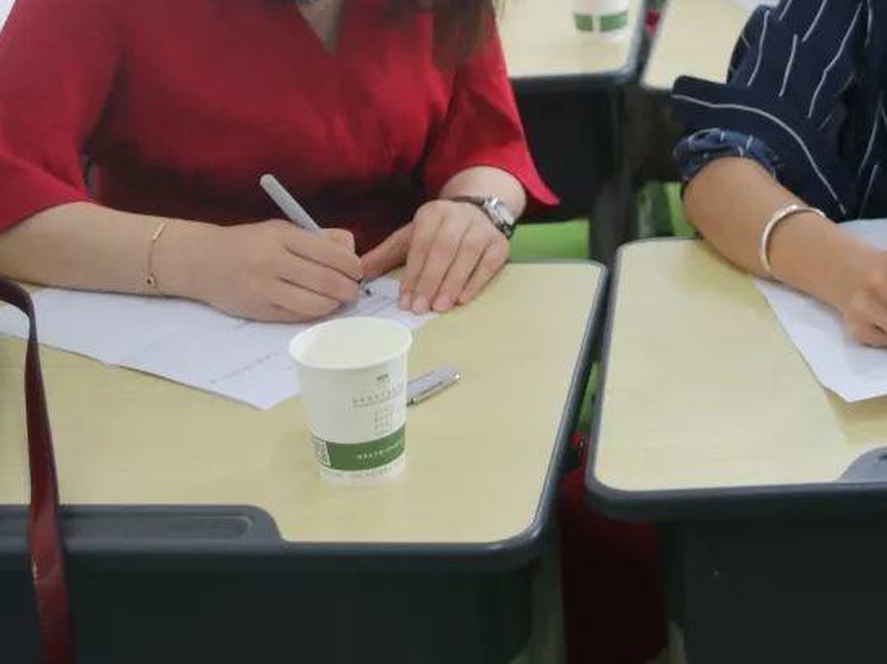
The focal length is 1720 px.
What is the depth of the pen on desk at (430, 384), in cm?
127.9
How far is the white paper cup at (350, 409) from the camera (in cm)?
114.5
